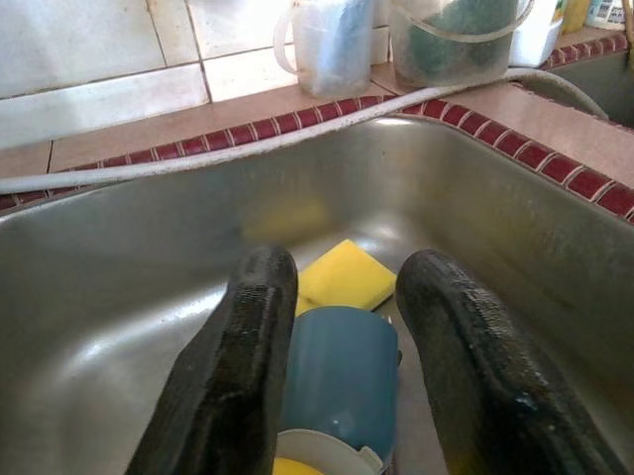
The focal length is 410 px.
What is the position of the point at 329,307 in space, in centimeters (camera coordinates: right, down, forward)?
(0.7, 5.2, 28.5)

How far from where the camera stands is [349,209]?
1.263 ft

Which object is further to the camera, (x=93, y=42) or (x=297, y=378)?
(x=93, y=42)

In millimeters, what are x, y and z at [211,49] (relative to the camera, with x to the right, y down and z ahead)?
(-93, -159, 343)

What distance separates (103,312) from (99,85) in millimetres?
183

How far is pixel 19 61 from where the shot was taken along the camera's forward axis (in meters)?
0.29

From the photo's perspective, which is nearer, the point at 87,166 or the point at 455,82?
the point at 87,166

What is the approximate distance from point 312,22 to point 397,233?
0.660 ft

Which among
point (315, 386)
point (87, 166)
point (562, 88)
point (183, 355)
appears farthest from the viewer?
point (562, 88)

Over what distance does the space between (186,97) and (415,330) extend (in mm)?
332

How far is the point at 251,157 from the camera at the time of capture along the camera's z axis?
0.31 m

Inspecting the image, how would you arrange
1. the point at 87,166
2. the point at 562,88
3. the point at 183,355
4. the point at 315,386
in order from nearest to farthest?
the point at 183,355 → the point at 315,386 → the point at 87,166 → the point at 562,88

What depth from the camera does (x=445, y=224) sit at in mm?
355

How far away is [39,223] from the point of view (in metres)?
0.27

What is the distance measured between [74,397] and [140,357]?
5.3 cm

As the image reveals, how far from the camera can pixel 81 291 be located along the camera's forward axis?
30.8cm

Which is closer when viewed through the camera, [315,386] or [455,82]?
[315,386]

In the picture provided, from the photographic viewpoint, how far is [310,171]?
13.52 inches

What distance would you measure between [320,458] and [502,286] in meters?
0.20

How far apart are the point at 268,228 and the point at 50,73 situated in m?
0.21

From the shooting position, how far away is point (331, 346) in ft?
0.86

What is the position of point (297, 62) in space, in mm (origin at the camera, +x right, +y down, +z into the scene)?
(-19, -149, 347)

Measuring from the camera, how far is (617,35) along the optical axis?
455mm
